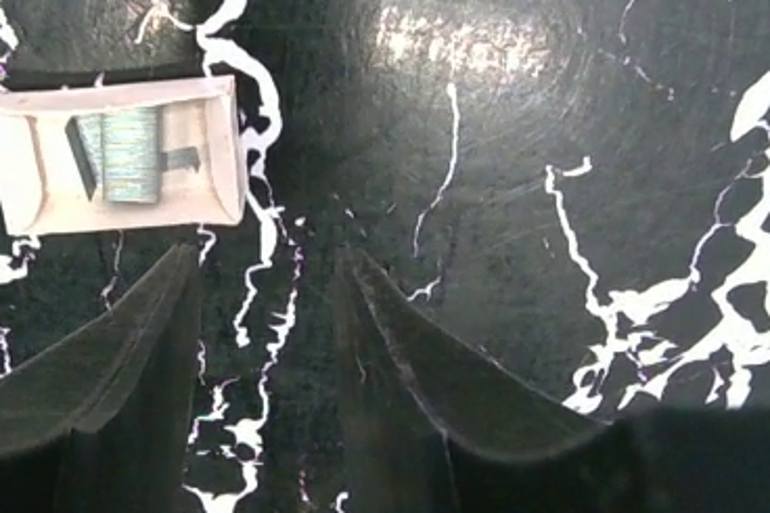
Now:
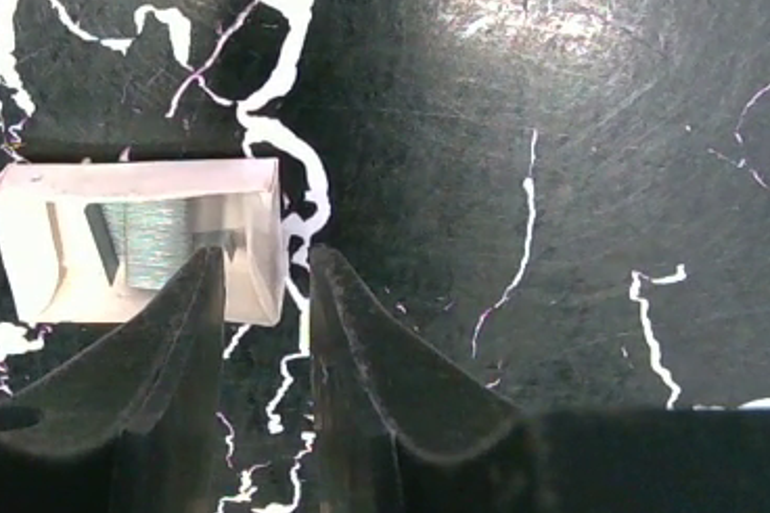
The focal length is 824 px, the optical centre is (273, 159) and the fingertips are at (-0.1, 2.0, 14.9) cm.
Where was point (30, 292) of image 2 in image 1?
[17, 207]
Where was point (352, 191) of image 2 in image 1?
[300, 104]
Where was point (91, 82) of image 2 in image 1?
[67, 14]
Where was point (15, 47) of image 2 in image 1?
out of view
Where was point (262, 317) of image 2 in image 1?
[224, 216]
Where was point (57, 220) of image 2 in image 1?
[39, 139]
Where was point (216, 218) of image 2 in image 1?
[182, 136]
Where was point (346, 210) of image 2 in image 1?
[296, 122]
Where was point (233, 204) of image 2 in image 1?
[196, 120]
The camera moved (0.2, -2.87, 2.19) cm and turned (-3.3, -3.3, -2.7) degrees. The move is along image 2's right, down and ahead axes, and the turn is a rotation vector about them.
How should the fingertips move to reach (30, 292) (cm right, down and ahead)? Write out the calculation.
In image 1: (17, 207)
Lens distortion: small
Corrected for the turn = (17, 207) rotated by (3.3, 3.3, 2.7) degrees = (68, 148)
Disparity in y = 148 − 292 = -144 px
Pixels from centre = 148 − 159 = -11 px
Depth = (focal length × move down − pixels from centre × move ahead) ÷ disparity = (824 × (-2.87) − (-11) × 2.19) ÷ (-144) = (-2364.88 − (-24.09)) ÷ (-144) = -2340.79 ÷ (-144) = 16.3 cm
Right of the camera = (x − centre x) × depth ÷ focal length = (30 − 273) × 16.3 ÷ 824 = -4.8 cm
Down from the camera = (y − centre y) × depth ÷ focal length = (292 − 159) × 16.3 ÷ 824 = 2.6 cm
From the fingertips = (right, down, depth) − fingertips = (-4.8, 2.6, 16.3) − (-0.1, 2.0, 14.9) = (-4.7, 0.6, 1.4) cm
Between the fingers? maybe
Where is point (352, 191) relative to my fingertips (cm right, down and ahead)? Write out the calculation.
In image 1: (300, 104)
Lens distortion: small
Corrected for the turn = (300, 104) rotated by (3.3, 3.3, 2.7) degrees = (352, 58)
Disparity in y = 58 − 191 = -133 px
Pixels from centre = 58 − 159 = -101 px
Depth = (focal length × move down − pixels from centre × move ahead) ÷ disparity = (824 × (-2.87) − (-101) × 2.19) ÷ (-133) = (-2364.88 − (-221.19)) ÷ (-133) = -2143.69 ÷ (-133) = 16.1 cm
Right of the camera = (x − centre x) × depth ÷ focal length = (352 − 273) × 16.1 ÷ 824 = 1.5 cm
Down from the camera = (y − centre y) × depth ÷ focal length = (191 − 159) × 16.1 ÷ 824 = 0.6 cm
From the fingertips = (right, down, depth) − fingertips = (1.5, 0.6, 16.1) − (-0.1, 2.0, 14.9) = (1.6, -1.4, 1.2) cm
Between the fingers? no
